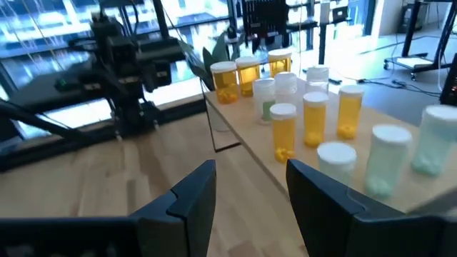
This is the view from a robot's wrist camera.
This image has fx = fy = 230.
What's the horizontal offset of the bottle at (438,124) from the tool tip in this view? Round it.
right by 0.16 m
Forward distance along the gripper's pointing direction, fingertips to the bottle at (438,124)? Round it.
0.08 m
